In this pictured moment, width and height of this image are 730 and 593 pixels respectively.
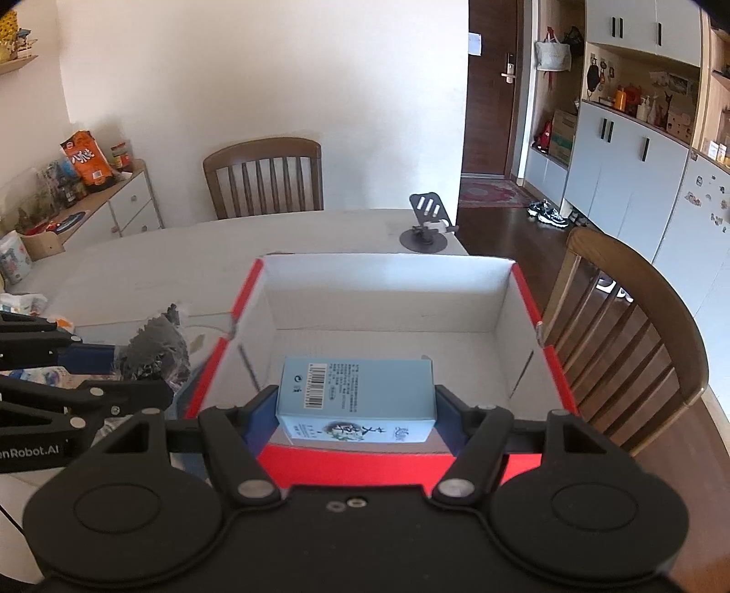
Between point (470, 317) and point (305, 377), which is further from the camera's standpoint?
point (470, 317)

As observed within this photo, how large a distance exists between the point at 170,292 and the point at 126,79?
109.6 centimetres

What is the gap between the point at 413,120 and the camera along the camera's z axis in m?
1.131

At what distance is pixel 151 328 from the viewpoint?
174 mm

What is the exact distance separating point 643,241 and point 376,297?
1.966 metres

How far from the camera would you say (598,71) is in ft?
4.721

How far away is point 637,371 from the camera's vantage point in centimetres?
48.8

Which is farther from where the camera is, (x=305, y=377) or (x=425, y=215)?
(x=425, y=215)

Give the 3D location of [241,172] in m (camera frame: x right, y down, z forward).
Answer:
(-0.450, -0.543, 1.193)

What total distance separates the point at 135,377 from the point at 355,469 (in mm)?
149

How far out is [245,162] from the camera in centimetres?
115.0

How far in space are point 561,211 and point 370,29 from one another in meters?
2.030

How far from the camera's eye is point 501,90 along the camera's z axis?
2.305 meters

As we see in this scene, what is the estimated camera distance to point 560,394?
0.725ft

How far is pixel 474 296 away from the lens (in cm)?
37.2

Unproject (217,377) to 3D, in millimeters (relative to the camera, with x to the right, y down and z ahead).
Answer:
(-111, 52, 254)

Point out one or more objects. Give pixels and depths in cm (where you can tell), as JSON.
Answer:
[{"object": "light blue carton", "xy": [356, 392], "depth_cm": 13.3}, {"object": "black phone stand", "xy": [425, 231]}, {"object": "sideboard", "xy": [132, 199], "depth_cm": 104.0}, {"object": "white table", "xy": [182, 255], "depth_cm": 58.4}]

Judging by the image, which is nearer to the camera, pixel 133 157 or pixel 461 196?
pixel 133 157
